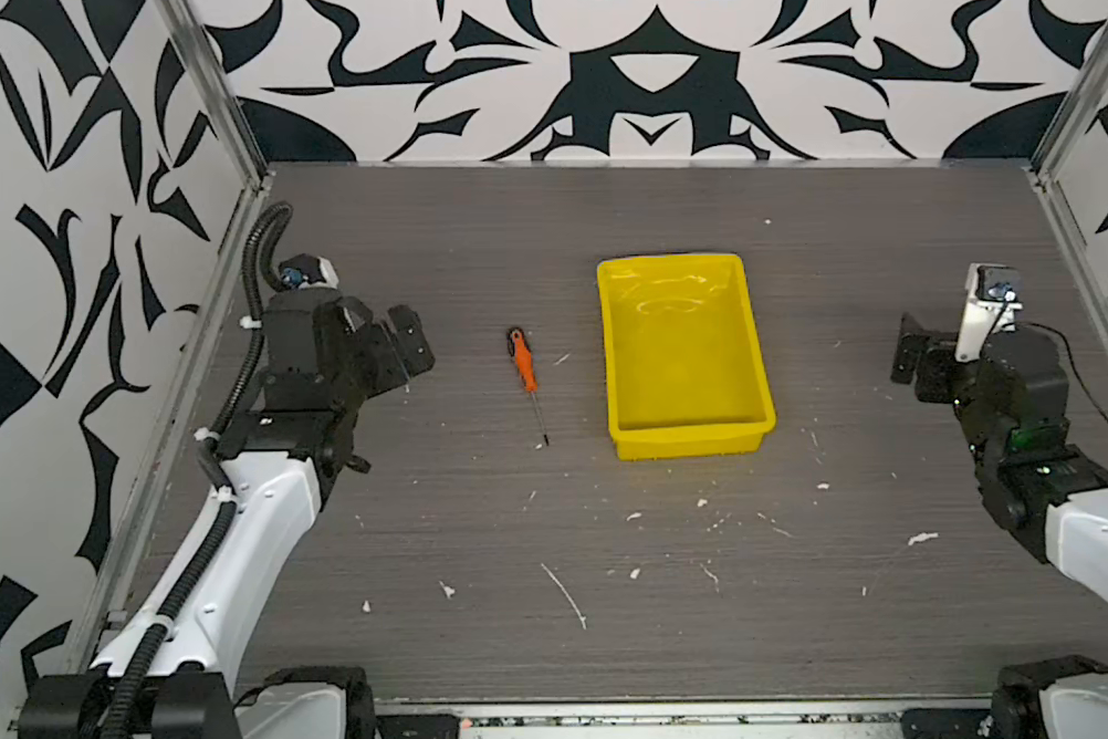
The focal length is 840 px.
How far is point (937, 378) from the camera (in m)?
0.791
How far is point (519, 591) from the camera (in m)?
0.854
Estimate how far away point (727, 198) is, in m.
1.239
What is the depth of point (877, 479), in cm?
92.8
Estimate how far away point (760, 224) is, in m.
1.172
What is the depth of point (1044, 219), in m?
1.203
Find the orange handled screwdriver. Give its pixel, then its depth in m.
(526, 368), 1.003 m
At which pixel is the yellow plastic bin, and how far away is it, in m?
(686, 363), 1.025 m
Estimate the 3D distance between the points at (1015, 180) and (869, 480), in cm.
57.3
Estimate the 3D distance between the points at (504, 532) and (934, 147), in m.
0.843
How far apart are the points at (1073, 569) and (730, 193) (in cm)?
73.2
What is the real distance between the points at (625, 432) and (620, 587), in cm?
15.6
